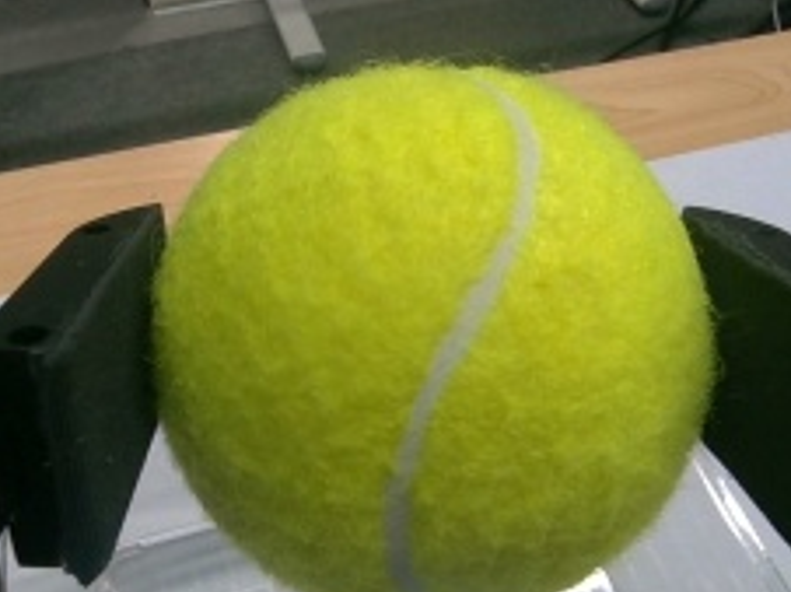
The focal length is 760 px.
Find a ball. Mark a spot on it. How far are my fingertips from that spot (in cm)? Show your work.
Where the fingertips would meet: pixel (404, 293), depth ≈ 10.8 cm
Ball: pixel (435, 341), depth ≈ 7.7 cm
Forward = object depth − fingertip depth = 7.7 − 10.8 = -3.1 cm
Right of the fingertips ≈ 0.2 cm
Down from the fingertips ≈ 0.6 cm
Total distance = √(forward² + right² + down²) = √((-3.1)² + 0.2² + 0.6²) = 3.2 cm
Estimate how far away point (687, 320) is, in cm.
9.0
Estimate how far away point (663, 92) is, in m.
0.428
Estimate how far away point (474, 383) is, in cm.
7.8
